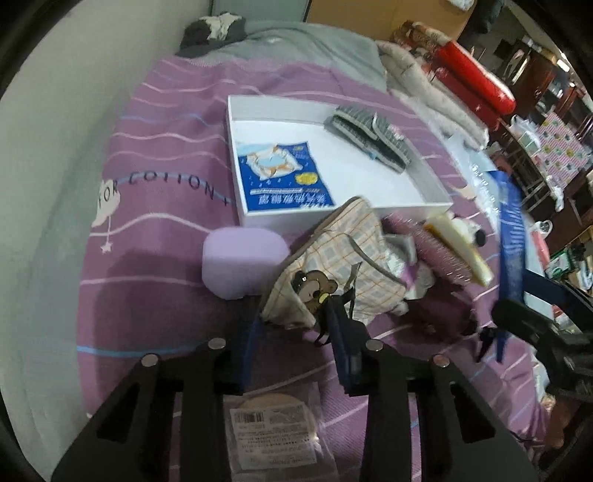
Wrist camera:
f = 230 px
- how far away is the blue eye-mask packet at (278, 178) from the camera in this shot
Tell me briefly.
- The blue eye-mask packet at (278, 178) sits about 22.4 cm away.
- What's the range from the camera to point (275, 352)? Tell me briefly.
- 14.6 cm, roughly.
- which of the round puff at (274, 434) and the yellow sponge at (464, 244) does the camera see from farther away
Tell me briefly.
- The yellow sponge is farther.
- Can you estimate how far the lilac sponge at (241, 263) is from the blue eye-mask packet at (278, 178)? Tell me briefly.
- Around 11.5 cm.
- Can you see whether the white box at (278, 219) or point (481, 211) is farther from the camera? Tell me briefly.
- That would be point (481, 211).
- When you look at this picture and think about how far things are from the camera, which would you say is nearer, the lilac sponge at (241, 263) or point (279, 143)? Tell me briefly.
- The lilac sponge at (241, 263), I think.
